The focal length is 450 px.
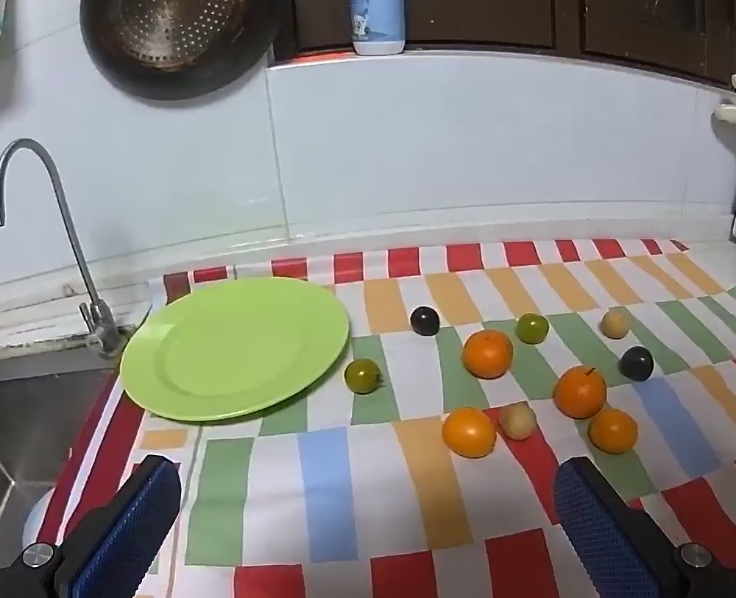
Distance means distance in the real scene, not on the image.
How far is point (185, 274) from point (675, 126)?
69.6cm

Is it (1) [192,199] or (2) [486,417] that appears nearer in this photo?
(2) [486,417]

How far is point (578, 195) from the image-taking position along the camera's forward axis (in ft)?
1.81

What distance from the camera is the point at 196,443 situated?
1.038ft

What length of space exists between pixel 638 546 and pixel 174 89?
505mm

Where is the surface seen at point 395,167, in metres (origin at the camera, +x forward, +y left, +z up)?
(0.508, -0.032, 0.152)

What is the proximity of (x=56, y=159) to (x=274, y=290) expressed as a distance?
325mm

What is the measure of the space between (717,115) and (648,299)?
344 mm

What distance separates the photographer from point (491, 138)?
0.50 m

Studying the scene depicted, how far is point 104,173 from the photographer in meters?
0.46

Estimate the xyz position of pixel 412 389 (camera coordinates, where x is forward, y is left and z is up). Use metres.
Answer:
(0.356, -0.036, -0.072)

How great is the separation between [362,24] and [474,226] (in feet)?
0.90

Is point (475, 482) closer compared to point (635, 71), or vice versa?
point (475, 482)

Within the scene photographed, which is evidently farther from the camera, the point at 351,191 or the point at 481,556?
the point at 351,191

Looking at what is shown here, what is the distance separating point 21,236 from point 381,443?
21.03 inches

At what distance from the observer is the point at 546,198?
1.799 ft

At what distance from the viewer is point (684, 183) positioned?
0.56 metres

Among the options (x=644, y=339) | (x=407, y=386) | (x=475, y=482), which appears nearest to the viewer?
(x=475, y=482)

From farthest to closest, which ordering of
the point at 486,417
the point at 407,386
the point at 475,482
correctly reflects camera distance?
the point at 407,386, the point at 486,417, the point at 475,482

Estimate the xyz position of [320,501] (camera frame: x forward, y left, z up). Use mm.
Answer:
(268, 31, -129)

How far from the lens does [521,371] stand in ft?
1.20

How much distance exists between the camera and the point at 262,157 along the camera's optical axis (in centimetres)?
48.3

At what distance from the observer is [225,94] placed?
440 mm
